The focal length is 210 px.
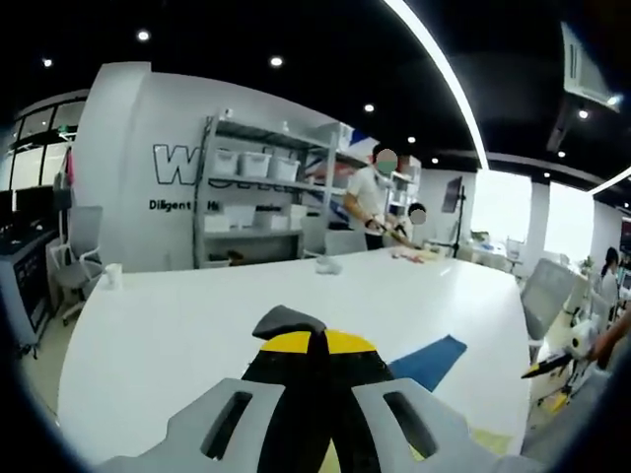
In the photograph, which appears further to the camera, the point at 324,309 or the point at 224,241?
the point at 224,241

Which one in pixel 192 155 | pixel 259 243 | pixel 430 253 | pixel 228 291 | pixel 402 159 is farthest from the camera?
pixel 402 159

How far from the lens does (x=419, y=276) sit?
107.9 cm

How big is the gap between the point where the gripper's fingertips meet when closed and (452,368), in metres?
0.49

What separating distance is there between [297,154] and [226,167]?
1399mm

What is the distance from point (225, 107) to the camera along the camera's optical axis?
206.9 cm

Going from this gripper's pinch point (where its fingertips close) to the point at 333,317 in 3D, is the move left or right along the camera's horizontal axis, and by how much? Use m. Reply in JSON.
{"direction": "right", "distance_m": 0.046}

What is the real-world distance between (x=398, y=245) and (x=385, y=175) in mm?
682

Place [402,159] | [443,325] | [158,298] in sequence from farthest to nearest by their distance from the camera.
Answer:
[402,159]
[443,325]
[158,298]

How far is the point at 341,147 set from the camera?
278.1 cm

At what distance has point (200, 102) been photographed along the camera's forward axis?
183.3 centimetres

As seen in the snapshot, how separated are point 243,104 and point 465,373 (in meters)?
3.09

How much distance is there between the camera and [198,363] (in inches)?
12.62

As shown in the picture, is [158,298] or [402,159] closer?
[158,298]

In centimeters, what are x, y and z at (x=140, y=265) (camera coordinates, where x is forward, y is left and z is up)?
(171.3, 203.4, -34.3)

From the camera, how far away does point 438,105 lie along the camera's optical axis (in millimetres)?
2661

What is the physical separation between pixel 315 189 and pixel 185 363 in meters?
2.31

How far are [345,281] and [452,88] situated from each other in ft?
7.68

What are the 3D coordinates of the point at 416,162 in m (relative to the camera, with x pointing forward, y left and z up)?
(4.881, -2.567, 1.939)

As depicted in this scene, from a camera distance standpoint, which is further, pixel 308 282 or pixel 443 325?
pixel 308 282

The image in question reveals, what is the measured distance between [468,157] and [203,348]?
6045 mm

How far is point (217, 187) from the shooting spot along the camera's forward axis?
2259 mm

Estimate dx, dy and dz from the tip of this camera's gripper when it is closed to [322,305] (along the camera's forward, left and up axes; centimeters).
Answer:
(54.9, -1.4, -18.5)

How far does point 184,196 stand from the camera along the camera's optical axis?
6.592 feet

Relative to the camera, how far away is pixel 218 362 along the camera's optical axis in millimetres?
342

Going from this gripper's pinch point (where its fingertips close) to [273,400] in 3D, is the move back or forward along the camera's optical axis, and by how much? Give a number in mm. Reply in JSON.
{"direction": "back", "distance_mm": 79}

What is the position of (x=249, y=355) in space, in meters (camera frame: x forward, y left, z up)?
(0.390, 0.154, -0.265)
